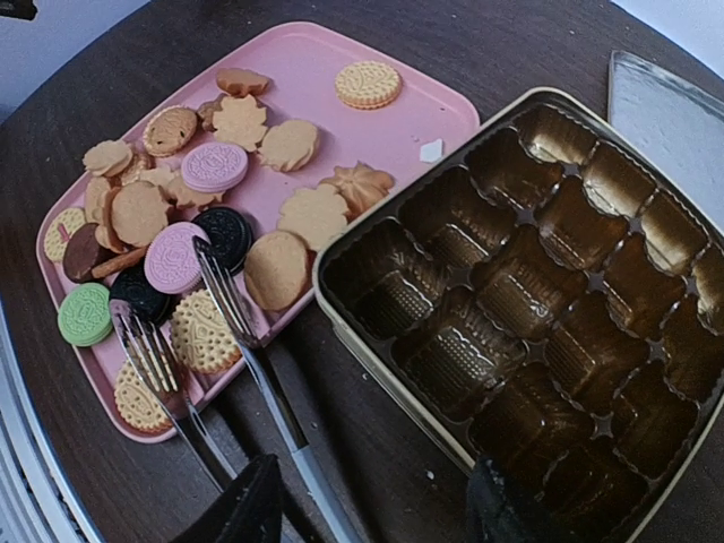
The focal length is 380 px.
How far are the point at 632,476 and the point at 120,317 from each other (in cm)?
27.3

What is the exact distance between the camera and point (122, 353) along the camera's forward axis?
0.657ft

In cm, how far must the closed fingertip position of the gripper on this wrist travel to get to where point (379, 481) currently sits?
9.3

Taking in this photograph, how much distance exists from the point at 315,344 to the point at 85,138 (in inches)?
12.18

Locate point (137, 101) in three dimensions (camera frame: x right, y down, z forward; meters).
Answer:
(-0.221, -0.160, 0.298)

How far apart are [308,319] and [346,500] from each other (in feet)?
0.322

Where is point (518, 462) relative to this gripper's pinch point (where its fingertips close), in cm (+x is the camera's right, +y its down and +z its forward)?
(5.8, 2.2, 3.8)

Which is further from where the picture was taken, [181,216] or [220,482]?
[181,216]

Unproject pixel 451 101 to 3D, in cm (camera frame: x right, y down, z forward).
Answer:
(6.0, -11.9, 25.1)

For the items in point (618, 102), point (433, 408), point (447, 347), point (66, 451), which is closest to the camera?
point (433, 408)

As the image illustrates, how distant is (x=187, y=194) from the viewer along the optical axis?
0.716 ft

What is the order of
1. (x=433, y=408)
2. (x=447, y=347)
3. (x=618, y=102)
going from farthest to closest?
(x=618, y=102) → (x=447, y=347) → (x=433, y=408)

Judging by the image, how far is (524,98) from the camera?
0.187 meters

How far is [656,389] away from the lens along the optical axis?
0.132 metres

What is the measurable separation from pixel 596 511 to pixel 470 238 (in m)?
0.138

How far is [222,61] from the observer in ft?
0.934

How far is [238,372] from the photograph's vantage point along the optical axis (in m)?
0.185

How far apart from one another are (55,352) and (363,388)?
0.726 feet

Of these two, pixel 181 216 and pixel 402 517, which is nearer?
pixel 402 517

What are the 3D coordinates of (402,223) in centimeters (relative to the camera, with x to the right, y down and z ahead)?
(1.5, -2.0, 16.9)

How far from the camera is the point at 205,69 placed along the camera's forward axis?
30.3cm

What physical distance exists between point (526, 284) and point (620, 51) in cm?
29.7

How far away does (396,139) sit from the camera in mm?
246

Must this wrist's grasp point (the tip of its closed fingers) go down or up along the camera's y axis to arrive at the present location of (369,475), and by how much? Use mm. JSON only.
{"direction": "down", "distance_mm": 48}

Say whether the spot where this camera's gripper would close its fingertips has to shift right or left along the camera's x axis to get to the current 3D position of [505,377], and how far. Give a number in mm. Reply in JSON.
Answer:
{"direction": "right", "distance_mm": 53}

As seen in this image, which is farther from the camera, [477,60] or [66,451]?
[477,60]

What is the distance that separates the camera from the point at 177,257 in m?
0.202
